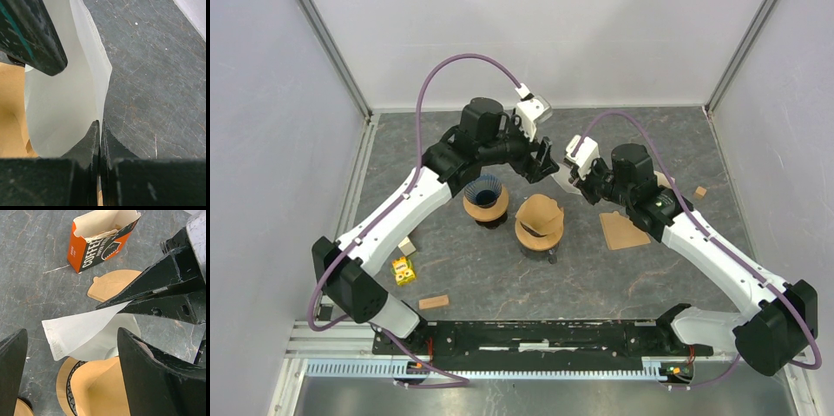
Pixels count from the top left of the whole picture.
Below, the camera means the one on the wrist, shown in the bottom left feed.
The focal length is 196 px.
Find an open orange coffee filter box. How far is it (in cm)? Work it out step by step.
Location: (101, 239)
Opposite edges: (68, 249), (140, 215)
Apparent size = √((140 − 68)² + (249 − 215)²) = 80 px
True size ≈ 16.1 cm
Depth = focal length × true size ÷ apparent size = 196 × 16.1 ÷ 80 = 39.4 cm
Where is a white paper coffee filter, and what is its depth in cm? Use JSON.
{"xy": [83, 332], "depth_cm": 19.2}
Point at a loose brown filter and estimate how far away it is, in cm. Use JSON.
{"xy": [110, 284], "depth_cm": 48.3}
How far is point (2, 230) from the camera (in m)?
0.499
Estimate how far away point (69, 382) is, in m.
0.248
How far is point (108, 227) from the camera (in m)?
0.467
